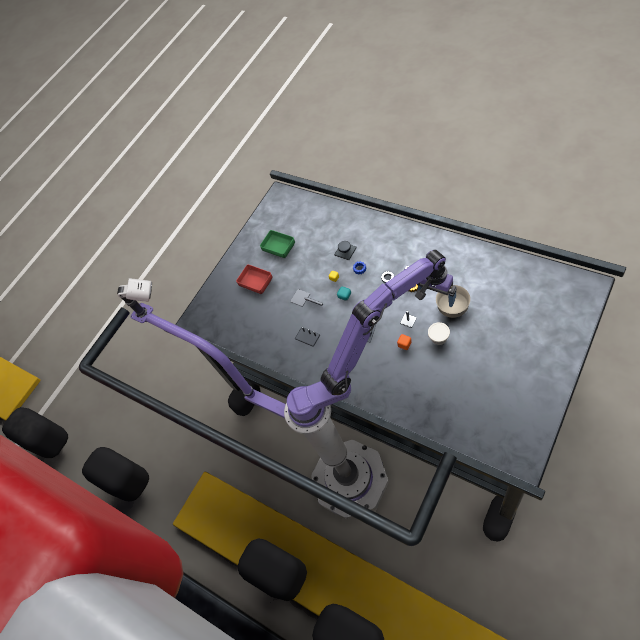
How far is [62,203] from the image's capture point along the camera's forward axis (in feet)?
13.98

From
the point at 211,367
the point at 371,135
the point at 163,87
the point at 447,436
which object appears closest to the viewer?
the point at 447,436

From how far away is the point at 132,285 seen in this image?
173.5cm

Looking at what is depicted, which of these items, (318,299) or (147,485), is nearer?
(318,299)

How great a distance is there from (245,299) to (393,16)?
3311 millimetres

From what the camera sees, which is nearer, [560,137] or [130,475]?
[130,475]

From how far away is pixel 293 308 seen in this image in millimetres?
2356

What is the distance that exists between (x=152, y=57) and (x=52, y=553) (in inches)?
195.21

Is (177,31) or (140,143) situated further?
(177,31)

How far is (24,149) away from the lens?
15.371ft

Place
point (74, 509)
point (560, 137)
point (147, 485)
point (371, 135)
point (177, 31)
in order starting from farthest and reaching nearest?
point (177, 31) → point (371, 135) → point (560, 137) → point (147, 485) → point (74, 509)

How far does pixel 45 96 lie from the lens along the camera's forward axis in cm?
500.4

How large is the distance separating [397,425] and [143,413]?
1794 mm

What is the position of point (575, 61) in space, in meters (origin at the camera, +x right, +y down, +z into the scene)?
(1.764, -1.785, 3.912)

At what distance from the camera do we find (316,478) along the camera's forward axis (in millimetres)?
2794

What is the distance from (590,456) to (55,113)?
189.04 inches

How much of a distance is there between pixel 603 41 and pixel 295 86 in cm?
221.4

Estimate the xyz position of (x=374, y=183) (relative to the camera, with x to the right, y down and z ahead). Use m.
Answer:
(0.359, -0.900, 3.735)

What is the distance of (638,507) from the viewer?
2.50 metres

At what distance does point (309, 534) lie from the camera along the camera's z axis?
8.776 feet

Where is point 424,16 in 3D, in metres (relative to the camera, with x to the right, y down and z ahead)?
(0.827, -2.403, 4.487)

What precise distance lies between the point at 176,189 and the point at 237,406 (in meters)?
1.89

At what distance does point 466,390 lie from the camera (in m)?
2.03
